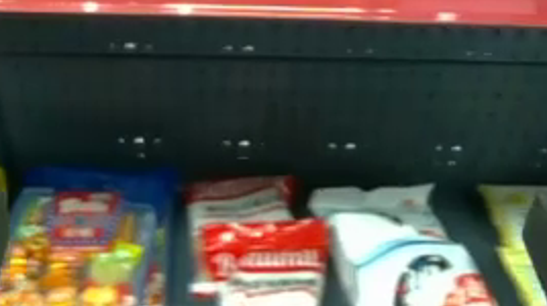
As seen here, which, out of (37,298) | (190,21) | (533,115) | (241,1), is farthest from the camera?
(533,115)

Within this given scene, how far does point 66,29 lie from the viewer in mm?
651

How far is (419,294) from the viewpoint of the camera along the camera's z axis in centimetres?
59.8

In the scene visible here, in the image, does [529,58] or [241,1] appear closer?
[241,1]

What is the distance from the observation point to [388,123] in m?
0.732

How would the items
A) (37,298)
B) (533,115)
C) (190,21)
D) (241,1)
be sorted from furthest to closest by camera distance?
(533,115) > (190,21) > (37,298) > (241,1)

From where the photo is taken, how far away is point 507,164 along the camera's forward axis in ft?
2.525

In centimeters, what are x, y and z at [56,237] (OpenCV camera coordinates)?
(-21.1, 8.2, 63.5)

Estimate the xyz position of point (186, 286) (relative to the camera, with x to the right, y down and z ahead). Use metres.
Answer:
(-0.085, 0.131, 0.644)

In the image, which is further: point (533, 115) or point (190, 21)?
point (533, 115)

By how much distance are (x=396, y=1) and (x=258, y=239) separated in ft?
1.213

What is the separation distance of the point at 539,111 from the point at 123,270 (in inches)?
17.91

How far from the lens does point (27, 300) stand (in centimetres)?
58.1

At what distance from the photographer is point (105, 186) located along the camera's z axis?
2.286 ft

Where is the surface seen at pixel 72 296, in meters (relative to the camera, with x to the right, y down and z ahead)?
(-0.181, 0.129, 0.585)

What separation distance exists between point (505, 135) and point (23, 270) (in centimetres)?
51.3

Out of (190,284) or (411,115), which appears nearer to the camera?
(190,284)

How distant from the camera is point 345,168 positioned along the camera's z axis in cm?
76.4

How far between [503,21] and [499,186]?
0.488 meters

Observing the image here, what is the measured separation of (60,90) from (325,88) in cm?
27.0

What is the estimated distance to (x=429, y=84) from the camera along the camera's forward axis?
707 mm

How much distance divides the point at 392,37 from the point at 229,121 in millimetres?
183

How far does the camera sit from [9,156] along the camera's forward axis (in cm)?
73.7
